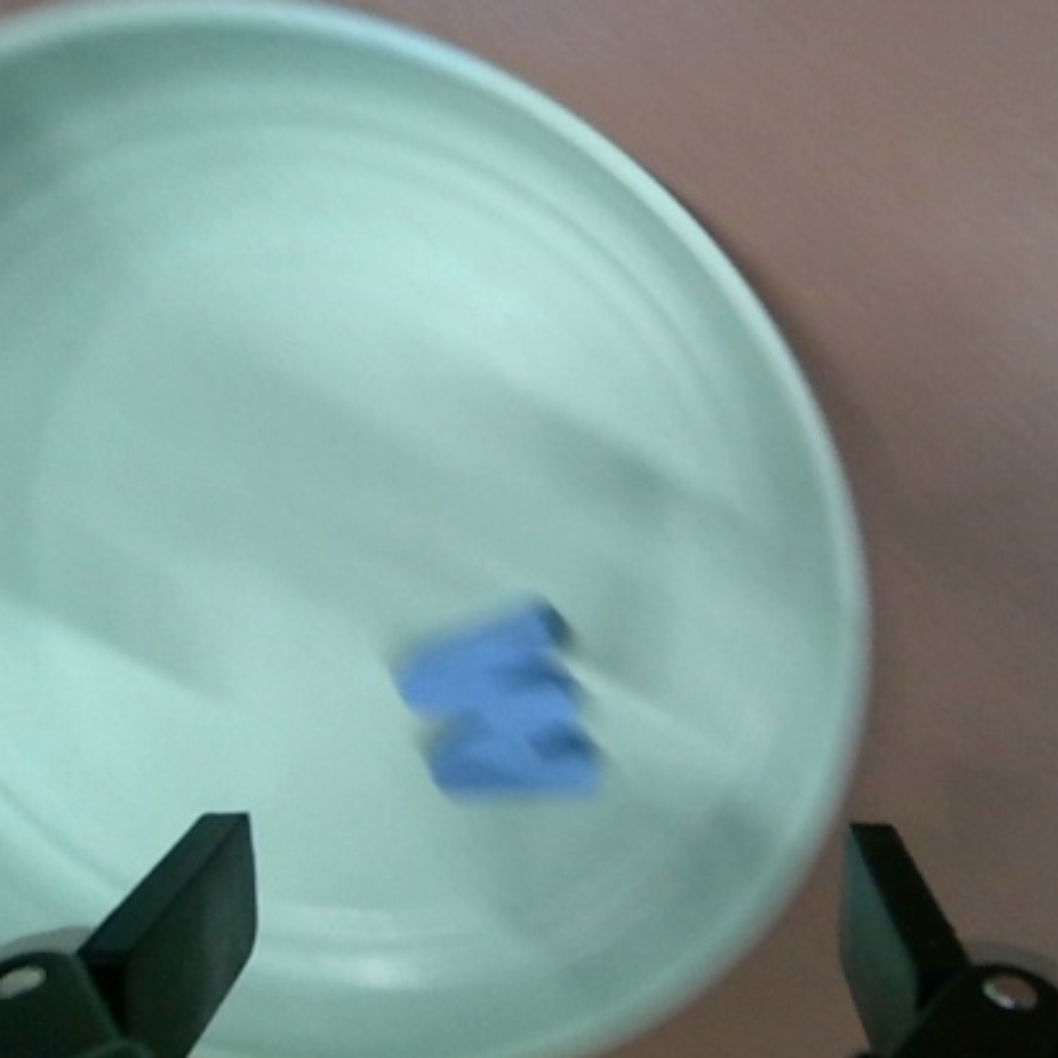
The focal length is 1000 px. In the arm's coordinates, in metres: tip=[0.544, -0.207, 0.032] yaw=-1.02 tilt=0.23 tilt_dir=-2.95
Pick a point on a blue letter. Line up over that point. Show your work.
Blue letter: at (503, 704)
Where the gripper would land: (572, 770)
Offset right in the picture ≈ -0.013 m
Offset up in the picture ≈ 0.015 m
Picture right, in the arm's axes = (cos(yaw), sin(yaw)) = (cos(-1.02), sin(-1.02)) = (0.523, -0.852)
Picture up, in the arm's axes = (-sin(yaw), cos(yaw)) = (0.852, 0.523)
Move = offset right × picture right + offset up × picture up = -0.013 × (0.523, -0.852) + 0.015 × (0.852, 0.523) = (0.006, 0.019) m
New position = tip + move = (0.544, -0.207) + (0.006, 0.019) = (0.550, -0.188) m
Distance to move = √(0.006² + 0.019²) = 0.01992 m
Lined up before the move (within 0.02 m)? 0.01992 < 0.02, so yes
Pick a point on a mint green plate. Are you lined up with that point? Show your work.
Mint green plate: at (91, 333)
Where the gripper would land: (572, 770)
Offset right in the picture ≈ -0.086 m
Offset up in the picture ≈ 0.084 m
Picture right, in the arm's axes = (cos(yaw), sin(yaw)) = (cos(-1.02), sin(-1.02)) = (0.523, -0.852)
Picture up, in the arm's axes = (-sin(yaw), cos(yaw)) = (0.852, 0.523)
Move = offset right × picture right + offset up × picture up = -0.086 × (0.523, -0.852) + 0.084 × (0.852, 0.523) = (0.027, 0.117) m
New position = tip + move = (0.544, -0.207) + (0.027, 0.117) = (0.571, -0.090) m
Distance to move = √(0.027² + 0.117²) = 0.120 m
Lined up (within 0.02 m)? 0.120 ≥ 0.02, so no
